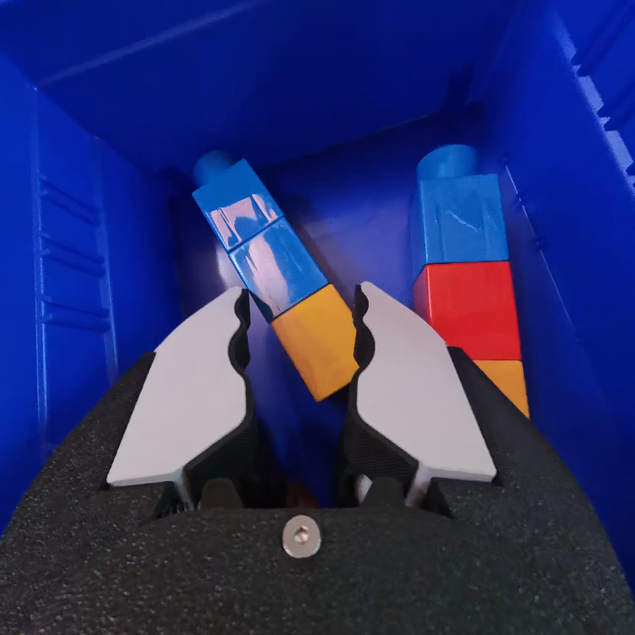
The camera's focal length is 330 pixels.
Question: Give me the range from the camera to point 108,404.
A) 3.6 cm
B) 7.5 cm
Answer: B

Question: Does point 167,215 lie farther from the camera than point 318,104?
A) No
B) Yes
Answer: B

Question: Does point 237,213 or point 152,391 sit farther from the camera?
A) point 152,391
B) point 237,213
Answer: B

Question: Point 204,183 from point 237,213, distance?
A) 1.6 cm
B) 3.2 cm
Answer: B

